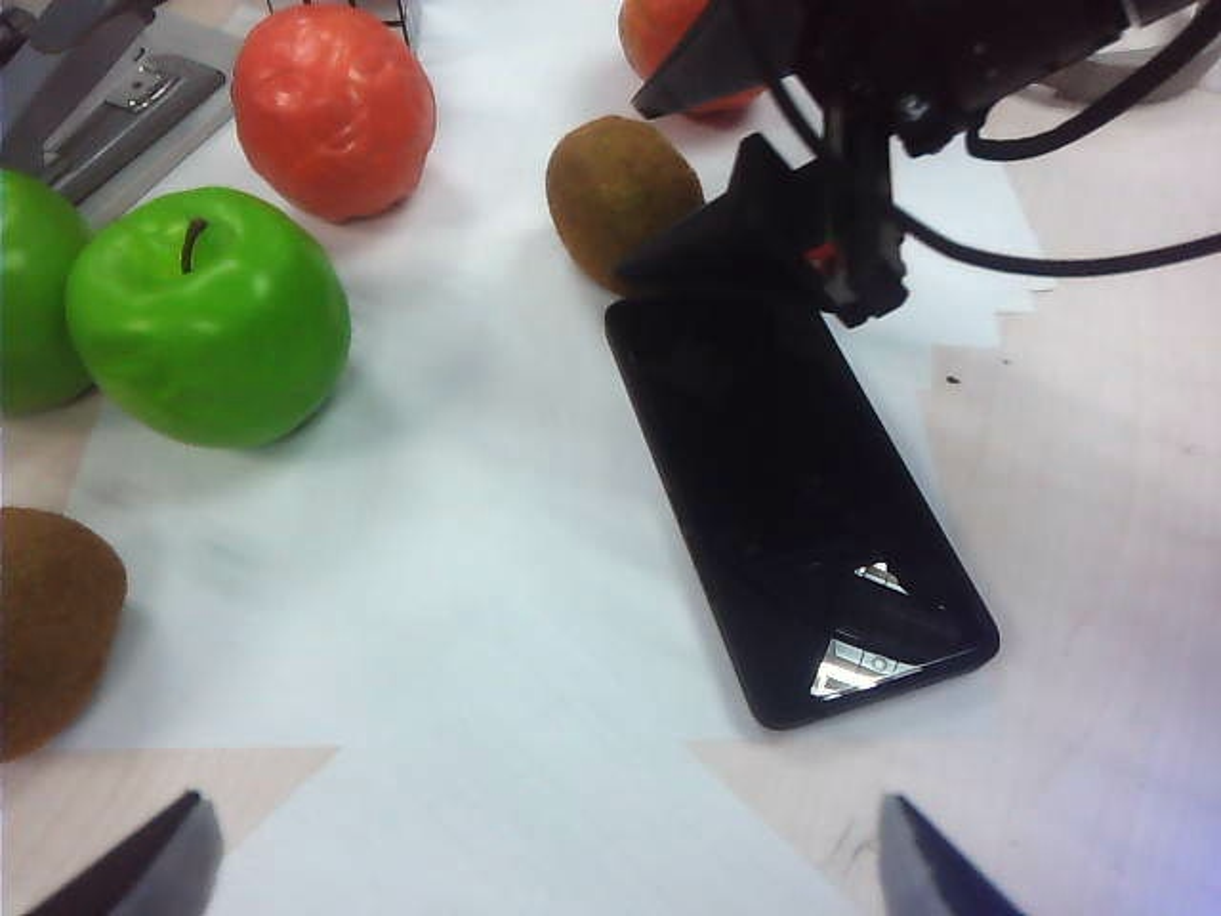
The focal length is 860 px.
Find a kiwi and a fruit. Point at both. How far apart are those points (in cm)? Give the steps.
Kiwi: at (62, 573), depth ≈ 23.6 cm
Fruit: at (210, 325), depth ≈ 25.0 cm
Offset in the image plane ≈ 7.7 cm
Depth offset = 25.0 - 23.6 = 1.4 cm
Straight-line distance = √(offset in the image plane² + depth offset²) = √(7.7² + 1.4²) = 7.8 cm
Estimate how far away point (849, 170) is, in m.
0.23
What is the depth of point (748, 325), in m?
0.33
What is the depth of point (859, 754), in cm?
25.7
